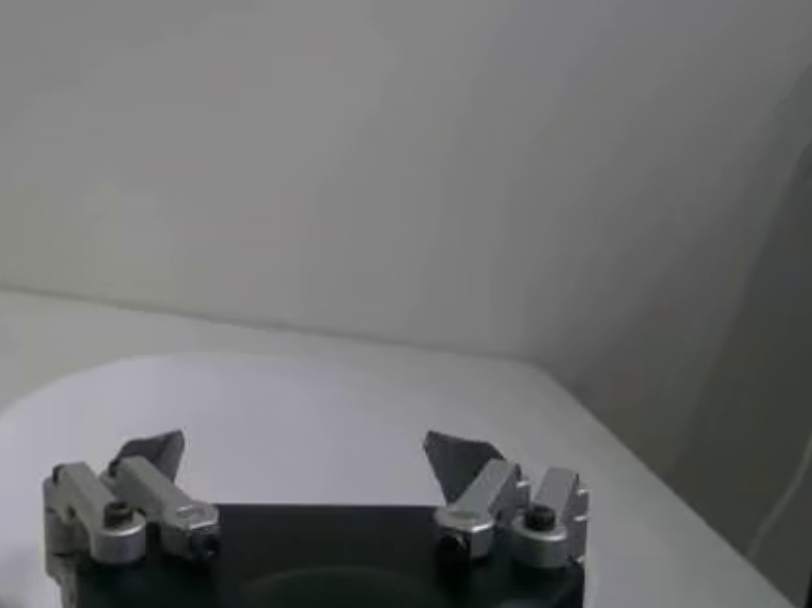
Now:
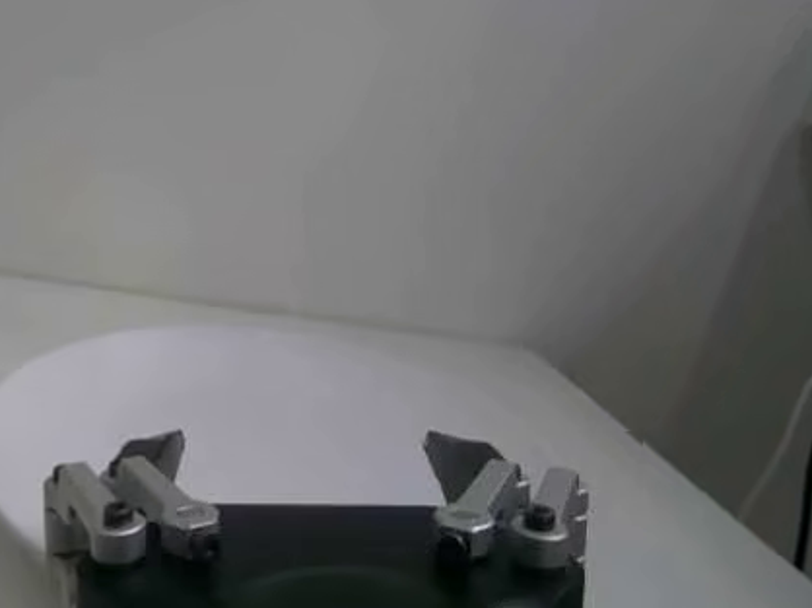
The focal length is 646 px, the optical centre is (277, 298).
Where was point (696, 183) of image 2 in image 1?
[711, 199]
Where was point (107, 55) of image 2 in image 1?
[107, 69]
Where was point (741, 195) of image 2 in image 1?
[757, 211]
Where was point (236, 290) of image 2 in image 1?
[238, 306]
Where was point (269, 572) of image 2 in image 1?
on the gripper
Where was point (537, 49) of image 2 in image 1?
[547, 62]
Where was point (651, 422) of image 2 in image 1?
[662, 440]
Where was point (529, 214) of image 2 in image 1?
[538, 230]
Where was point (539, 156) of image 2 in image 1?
[548, 171]
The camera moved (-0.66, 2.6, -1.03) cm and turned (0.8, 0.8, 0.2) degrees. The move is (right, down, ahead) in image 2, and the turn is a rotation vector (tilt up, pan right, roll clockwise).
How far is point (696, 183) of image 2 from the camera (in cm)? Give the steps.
Same point in image 1: (711, 199)
Lens distortion: small
Corrected for the turn = (711, 199) rotated by (-0.8, -0.8, -0.2) degrees = (697, 208)
Shift in y = 208 - 183 = 25 px
Pixels from centre = 208 - 298 = -90 px
Depth = (focal length · move down - pixels from centre · move ahead) / shift = (646 · 2.6 - (-90) · (-1.03)) / 25 = (1679.6 - 92.7) / 25 = 1586.9 / 25 = 63.5 cm
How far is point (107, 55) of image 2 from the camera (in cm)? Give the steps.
Same point in image 1: (107, 69)
Lens distortion: small
Corrected for the turn = (107, 69) rotated by (-0.8, -0.8, -0.2) degrees = (97, 79)
Shift in y = 79 - 55 = 24 px
Pixels from centre = 79 - 298 = -219 px
Depth = (focal length · move down - pixels from centre · move ahead) / shift = (646 · 2.6 - (-219) · (-1.03)) / 24 = (1679.6 - 225.57) / 24 = 1454.03 / 24 = 60.6 cm
